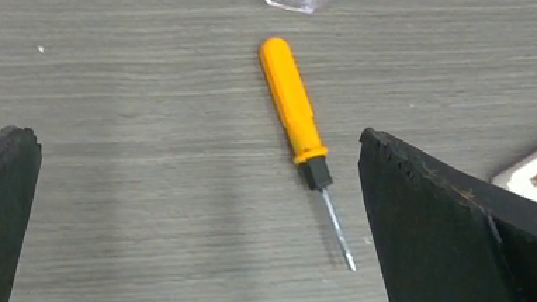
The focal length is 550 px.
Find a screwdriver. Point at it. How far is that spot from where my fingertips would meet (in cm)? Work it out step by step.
Where the fingertips would meet: pixel (198, 146), depth ≈ 14.9 cm
Screwdriver: pixel (286, 83), depth ≈ 30.5 cm
Ahead = object depth − fingertip depth = 30.5 − 14.9 = 15.6 cm
Right of the fingertips ≈ 4.5 cm
Down from the fingertips ≈ -1.6 cm
Total distance = √(ahead² + right² + down²) = √(15.6² + 4.5² + (-1.6)²) = 16.3 cm
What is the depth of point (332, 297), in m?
0.29
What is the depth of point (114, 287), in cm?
27.4
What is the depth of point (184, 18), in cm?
32.5
